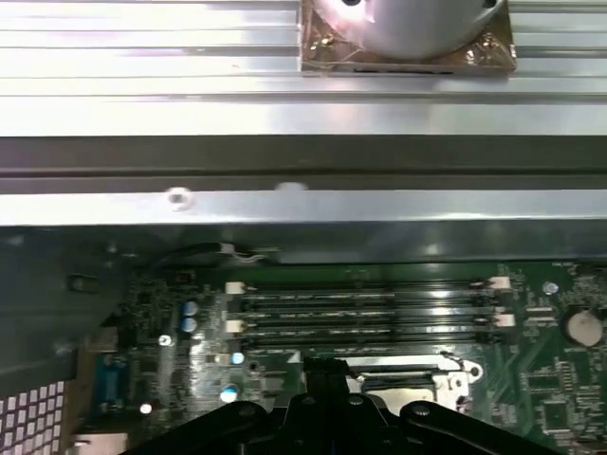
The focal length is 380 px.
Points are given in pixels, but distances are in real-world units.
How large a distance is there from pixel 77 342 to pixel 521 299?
0.793 ft

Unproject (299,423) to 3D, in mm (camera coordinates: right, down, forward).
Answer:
(-1, 52, 102)

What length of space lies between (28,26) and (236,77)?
15.3cm

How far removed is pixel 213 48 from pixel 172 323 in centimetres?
19.2

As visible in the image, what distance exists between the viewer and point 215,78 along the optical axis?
0.264 metres

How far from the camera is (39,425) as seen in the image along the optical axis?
6.25 inches

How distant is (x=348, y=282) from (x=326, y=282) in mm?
13

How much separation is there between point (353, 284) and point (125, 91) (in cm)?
20.3

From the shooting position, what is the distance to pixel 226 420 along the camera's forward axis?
0.105 metres

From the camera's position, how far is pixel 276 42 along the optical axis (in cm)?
27.1

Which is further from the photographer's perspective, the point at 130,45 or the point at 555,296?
the point at 130,45

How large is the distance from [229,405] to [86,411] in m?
0.127

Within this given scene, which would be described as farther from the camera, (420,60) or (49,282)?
(420,60)

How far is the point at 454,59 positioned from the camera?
267 mm

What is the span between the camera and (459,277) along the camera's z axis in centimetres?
22.7

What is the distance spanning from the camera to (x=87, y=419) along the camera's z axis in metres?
0.192

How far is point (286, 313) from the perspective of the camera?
8.68 inches

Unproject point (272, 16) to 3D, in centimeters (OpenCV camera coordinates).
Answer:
(-2.1, -15.9, 27.3)

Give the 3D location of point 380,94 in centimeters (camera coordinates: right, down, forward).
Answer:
(5.6, -9.9, 26.7)

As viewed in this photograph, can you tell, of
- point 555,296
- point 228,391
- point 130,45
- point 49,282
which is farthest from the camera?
point 130,45

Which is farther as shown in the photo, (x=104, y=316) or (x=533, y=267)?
(x=533, y=267)

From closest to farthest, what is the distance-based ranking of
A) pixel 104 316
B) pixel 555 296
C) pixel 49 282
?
pixel 49 282
pixel 104 316
pixel 555 296

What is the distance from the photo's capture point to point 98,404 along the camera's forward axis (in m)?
0.199
